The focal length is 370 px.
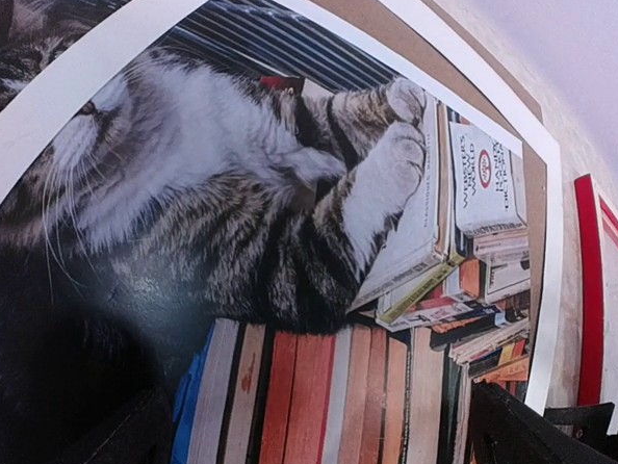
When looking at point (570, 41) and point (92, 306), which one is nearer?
point (92, 306)

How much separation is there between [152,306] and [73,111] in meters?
0.076

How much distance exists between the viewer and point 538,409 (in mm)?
183

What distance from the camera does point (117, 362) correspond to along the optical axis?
0.098 m

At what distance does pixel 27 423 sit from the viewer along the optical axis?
0.255ft

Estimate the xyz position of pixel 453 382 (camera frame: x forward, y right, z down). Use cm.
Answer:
(15.6, 6.8, 7.2)

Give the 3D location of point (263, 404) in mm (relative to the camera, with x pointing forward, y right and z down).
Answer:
(115, -15, 58)

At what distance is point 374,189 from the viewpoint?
0.165 metres

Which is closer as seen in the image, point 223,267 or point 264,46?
point 223,267

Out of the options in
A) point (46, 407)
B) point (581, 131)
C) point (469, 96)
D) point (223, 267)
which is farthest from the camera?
point (581, 131)

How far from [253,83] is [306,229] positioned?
6.8cm

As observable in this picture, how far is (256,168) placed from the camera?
14.0 centimetres

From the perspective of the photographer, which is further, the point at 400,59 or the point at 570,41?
the point at 570,41

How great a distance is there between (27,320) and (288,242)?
0.315 feet

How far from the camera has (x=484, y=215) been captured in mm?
200

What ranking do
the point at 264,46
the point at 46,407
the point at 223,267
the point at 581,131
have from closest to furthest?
the point at 46,407
the point at 223,267
the point at 264,46
the point at 581,131

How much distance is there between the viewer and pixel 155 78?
0.423ft

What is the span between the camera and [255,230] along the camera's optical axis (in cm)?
13.3

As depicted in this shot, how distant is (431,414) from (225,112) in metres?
0.158

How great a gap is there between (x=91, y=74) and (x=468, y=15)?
346 millimetres

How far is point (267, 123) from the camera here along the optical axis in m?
0.148

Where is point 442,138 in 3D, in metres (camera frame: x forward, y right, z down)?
(0.202, 0.078, -0.055)

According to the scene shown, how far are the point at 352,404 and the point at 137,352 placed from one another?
0.264ft
